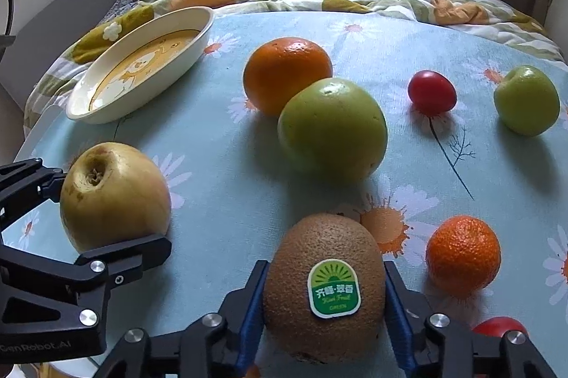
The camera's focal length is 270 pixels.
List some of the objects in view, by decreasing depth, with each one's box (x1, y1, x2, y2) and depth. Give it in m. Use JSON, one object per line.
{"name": "cream oval plate", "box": [66, 7, 214, 124], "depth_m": 0.245}
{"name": "red cherry tomato", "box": [408, 70, 457, 117], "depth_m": 0.160}
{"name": "orange fruit", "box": [243, 37, 333, 116], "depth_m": 0.141}
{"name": "green apple", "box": [494, 66, 560, 137], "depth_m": 0.134}
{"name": "green apple", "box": [278, 78, 388, 182], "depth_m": 0.117}
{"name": "orange fruit", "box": [426, 215, 501, 299], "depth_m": 0.099}
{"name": "red cherry tomato", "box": [472, 316, 528, 337], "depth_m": 0.088}

